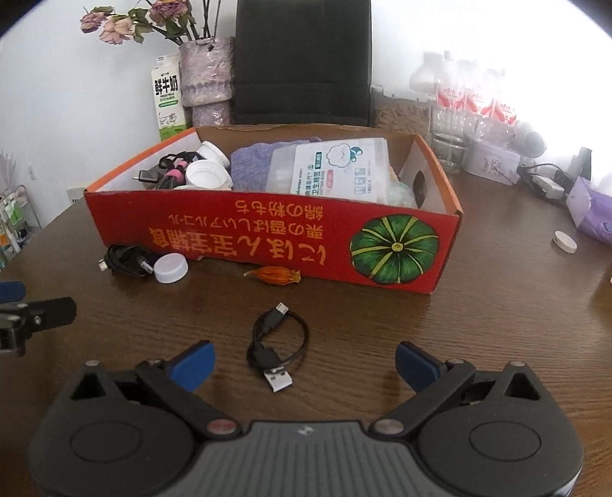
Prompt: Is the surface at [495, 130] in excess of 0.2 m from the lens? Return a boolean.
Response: true

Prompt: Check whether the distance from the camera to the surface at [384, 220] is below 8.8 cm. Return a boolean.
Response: false

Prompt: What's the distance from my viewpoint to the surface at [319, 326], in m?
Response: roughly 0.185 m

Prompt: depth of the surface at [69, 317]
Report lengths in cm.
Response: roughly 18.3 cm

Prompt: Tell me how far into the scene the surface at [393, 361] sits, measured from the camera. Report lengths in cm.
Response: roughly 16.3 cm

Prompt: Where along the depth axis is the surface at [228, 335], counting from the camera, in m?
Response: roughly 0.179 m

